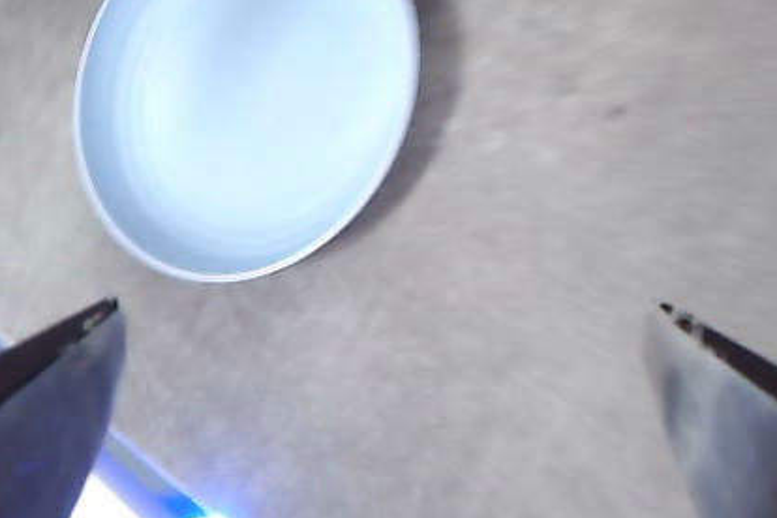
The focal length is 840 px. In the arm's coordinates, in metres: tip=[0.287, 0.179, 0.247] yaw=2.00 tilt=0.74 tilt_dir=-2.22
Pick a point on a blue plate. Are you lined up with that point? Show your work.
Blue plate: pixel (250, 66)
Spot straight below the gripper: (626, 362)
Gap right in the image ≈ -0.184 m
Gap up in the image ≈ 0.151 m
Image right, in the arm's axes = (cos(yaw), sin(yaw)) = (cos(2.00), sin(2.00)) = (-0.416, 0.909)
Image up, in the arm's axes = (-sin(yaw), cos(yaw)) = (-0.909, -0.416)
Move = gap right · image right + gap up · image up = -0.184 · (-0.416, 0.909) + 0.151 · (-0.909, -0.416) = (-0.061, -0.230) m
Target = tip + move = (0.287, 0.179) + (-0.061, -0.230) = (0.226, -0.051) m
Length of the move = √((-0.061)² + (-0.230)²) = 0.238 m
Lined up (within 0.02 m)? 0.238 ≥ 0.02, so no
